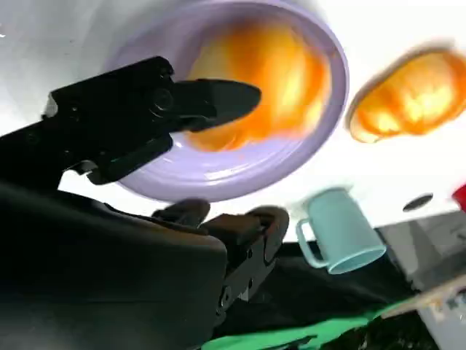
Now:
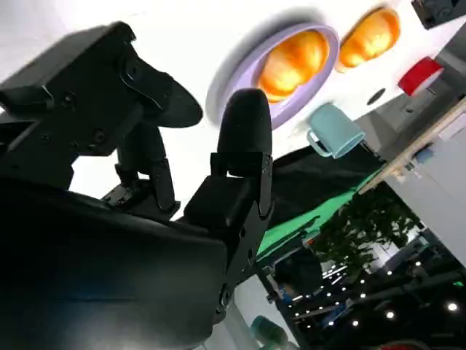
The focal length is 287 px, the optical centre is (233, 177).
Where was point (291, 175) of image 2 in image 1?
[290, 271]
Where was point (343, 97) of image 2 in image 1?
[364, 186]
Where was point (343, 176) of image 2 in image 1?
[357, 294]
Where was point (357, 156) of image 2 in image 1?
[383, 272]
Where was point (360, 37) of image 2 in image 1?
[398, 86]
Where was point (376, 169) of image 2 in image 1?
[406, 297]
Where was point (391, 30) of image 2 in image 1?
[456, 84]
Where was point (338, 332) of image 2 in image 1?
out of view
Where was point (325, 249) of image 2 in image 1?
out of view
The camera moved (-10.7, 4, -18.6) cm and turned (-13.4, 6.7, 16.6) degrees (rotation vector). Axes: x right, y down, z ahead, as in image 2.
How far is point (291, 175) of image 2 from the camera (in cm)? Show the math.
Same point in image 1: (290, 271)
Lens distortion: small
Without the rotation = (290, 271) rotated by (13.4, -6.7, -16.6) degrees = (268, 186)
Shift in x = 268 - 291 = -23 px
Pixels from centre = 268 - 233 = 35 px
Depth = (focal length × move right - pixels from centre × move ahead) / shift = (287 × (-10.7) - 35 × (-18.6)) / (-23) = (-3070.9 - (-651)) / (-23) = -2419.9 / (-23) = 105.2 cm
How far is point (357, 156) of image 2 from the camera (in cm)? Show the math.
Same point in image 1: (383, 272)
Lens distortion: small
Without the rotation = (383, 272) rotated by (13.4, -6.7, -16.6) degrees = (349, 162)
Shift in x = 349 - 357 = -8 px, too small to triangulate
Depth ≈ 113.3 cm
